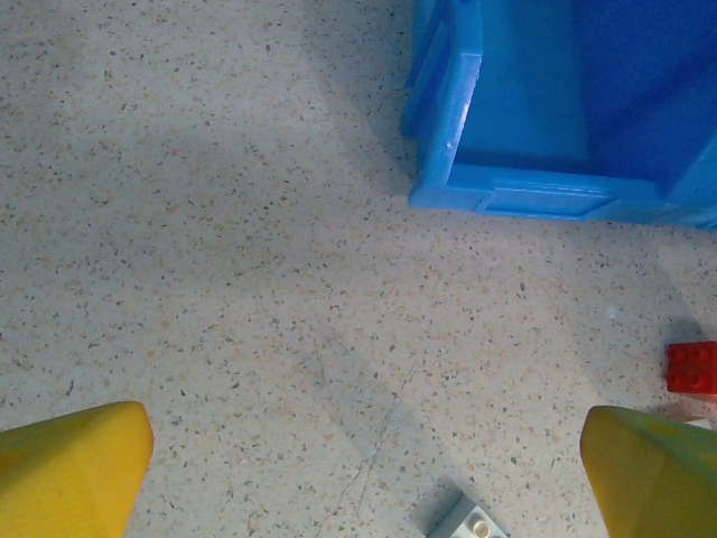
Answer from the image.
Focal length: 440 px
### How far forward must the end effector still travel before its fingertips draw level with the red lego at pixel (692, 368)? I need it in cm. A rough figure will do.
Still 14 cm.

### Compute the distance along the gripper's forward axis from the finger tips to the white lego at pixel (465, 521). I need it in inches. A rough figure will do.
Something like 3 in.

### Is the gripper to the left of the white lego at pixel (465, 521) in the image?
Yep

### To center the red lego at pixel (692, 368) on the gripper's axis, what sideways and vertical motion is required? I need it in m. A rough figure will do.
Shift 0.20 m right and 0.10 m down.

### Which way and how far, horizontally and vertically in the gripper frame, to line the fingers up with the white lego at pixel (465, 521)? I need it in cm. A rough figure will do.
Move 5 cm right and 15 cm down.

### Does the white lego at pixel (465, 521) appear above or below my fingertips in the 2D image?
The white lego at pixel (465, 521) appears below the fingertips in the 2D image.

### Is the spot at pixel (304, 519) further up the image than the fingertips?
Nope.

